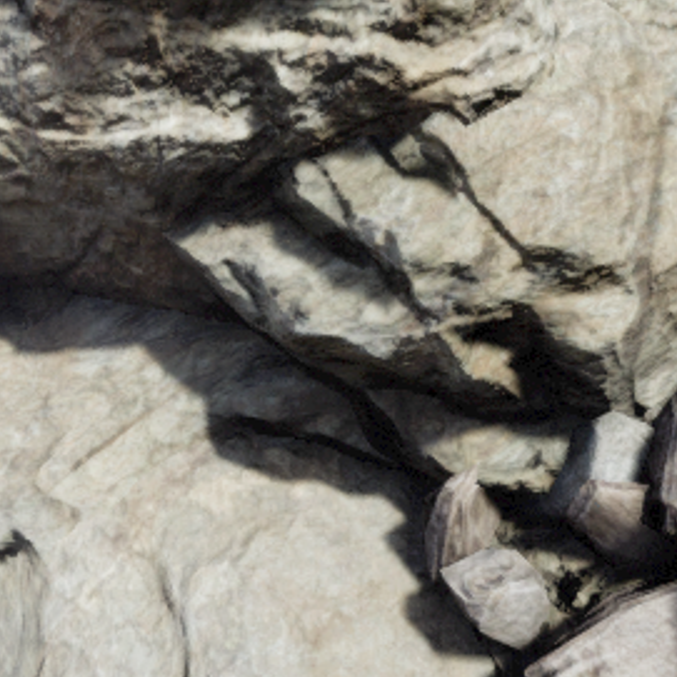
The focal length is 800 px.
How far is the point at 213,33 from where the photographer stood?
4.92 meters

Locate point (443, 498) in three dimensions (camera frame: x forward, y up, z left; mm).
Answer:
(5424, -1061, -687)

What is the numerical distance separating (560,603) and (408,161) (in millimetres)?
2957

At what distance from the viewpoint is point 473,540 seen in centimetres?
557

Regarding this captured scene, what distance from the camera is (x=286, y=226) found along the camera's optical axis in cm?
567

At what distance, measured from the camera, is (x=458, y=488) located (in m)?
5.40

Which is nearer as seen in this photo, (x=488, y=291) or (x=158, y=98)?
(x=488, y=291)

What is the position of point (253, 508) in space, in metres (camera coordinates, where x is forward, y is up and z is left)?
(6.38, -1.34, 0.69)

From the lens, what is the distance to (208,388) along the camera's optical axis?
22.4 feet

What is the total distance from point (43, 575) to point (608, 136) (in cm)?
549

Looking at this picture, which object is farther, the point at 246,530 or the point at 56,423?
the point at 56,423

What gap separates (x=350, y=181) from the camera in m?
5.16

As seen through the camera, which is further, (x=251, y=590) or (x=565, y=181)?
(x=251, y=590)

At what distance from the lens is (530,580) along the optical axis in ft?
16.8

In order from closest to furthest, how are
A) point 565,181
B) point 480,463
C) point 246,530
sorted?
point 565,181 → point 480,463 → point 246,530

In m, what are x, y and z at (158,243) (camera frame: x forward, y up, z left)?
(6.29, 0.76, 1.45)

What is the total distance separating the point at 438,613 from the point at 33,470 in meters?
3.69

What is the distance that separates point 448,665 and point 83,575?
2936 millimetres

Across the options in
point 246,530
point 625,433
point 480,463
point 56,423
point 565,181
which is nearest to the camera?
point 565,181

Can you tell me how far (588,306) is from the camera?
4803 millimetres

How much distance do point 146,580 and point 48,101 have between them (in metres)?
3.66

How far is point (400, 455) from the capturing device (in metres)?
6.06

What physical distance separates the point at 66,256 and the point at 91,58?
2.19m
